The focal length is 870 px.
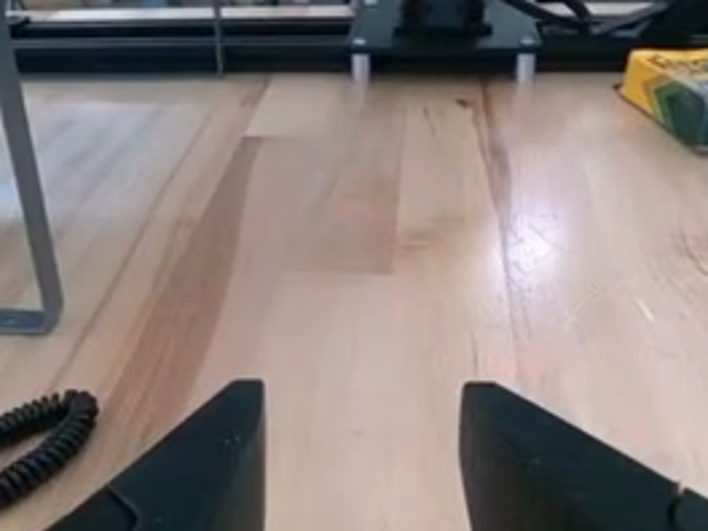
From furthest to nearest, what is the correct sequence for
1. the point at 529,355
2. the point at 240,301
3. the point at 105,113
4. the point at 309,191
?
the point at 105,113, the point at 309,191, the point at 240,301, the point at 529,355

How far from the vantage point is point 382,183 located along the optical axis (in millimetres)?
442

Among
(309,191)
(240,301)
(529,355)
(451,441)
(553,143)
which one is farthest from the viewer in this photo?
(553,143)

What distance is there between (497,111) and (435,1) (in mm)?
100

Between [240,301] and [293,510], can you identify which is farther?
[240,301]

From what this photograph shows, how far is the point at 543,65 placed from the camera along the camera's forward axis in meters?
0.59

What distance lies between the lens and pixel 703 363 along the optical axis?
1.014 feet

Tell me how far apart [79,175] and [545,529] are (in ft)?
1.38

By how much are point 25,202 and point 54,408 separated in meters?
0.08

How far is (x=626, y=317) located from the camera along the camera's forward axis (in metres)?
0.34

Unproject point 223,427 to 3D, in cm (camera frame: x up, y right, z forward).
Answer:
(-1.7, -1.4, 9.0)

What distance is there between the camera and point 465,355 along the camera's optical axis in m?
0.32

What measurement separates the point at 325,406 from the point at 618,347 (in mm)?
109

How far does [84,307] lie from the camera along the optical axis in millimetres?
346

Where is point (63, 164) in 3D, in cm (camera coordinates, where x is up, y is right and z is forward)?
(5.6, -16.2, 47.1)

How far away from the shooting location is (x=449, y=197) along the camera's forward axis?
428mm

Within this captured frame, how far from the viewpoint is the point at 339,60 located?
597 millimetres

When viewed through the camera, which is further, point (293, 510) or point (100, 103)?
point (100, 103)

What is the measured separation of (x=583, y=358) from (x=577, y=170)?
0.534 ft

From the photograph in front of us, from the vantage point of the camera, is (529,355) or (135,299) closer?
(529,355)

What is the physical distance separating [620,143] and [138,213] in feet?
0.85

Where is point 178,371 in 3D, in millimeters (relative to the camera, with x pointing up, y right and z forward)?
(-38, -63, 308)

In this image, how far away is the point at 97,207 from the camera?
423 millimetres
